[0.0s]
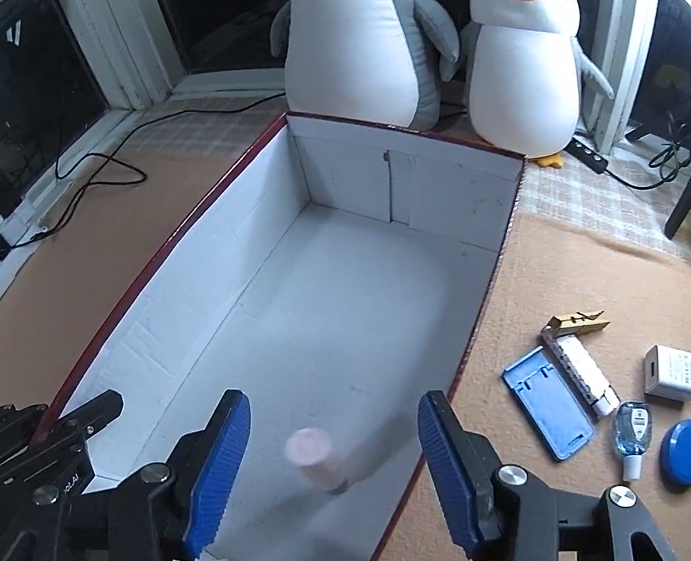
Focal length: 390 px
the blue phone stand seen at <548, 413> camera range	0.228 m
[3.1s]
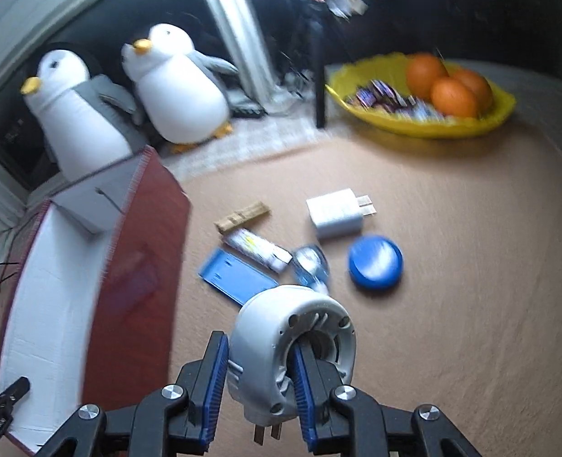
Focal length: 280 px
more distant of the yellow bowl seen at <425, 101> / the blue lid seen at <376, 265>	The yellow bowl
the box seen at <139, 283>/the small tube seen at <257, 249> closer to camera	The box
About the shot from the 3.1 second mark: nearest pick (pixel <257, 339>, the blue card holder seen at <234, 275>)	Pixel <257, 339>
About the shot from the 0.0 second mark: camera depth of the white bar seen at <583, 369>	0.235 m
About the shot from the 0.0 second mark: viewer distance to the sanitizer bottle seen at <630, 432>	0.197 m
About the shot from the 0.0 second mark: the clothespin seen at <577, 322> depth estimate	0.246 m
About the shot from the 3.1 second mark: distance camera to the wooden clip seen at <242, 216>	0.292 m
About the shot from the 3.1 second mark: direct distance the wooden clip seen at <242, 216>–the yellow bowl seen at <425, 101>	0.329 m
